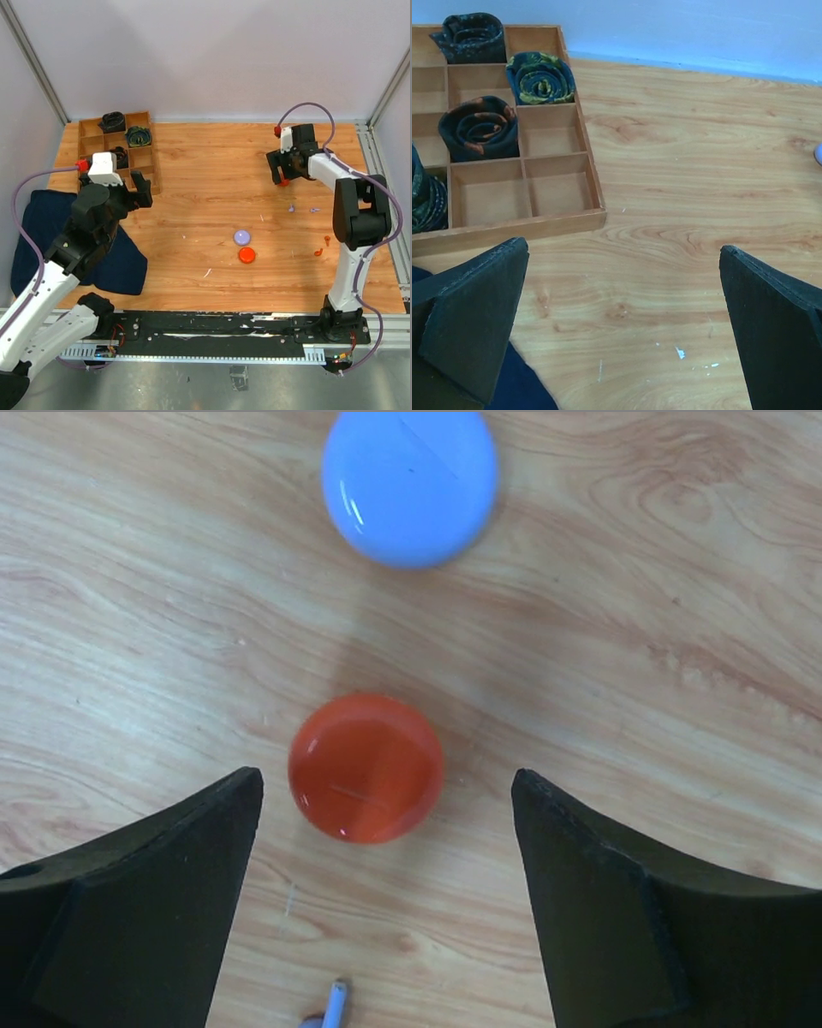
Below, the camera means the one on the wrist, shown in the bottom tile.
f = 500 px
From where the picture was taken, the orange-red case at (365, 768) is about 15.2 cm away.
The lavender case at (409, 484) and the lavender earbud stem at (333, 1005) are 18.3 cm apart.
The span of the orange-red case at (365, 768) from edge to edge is 4.8 cm.
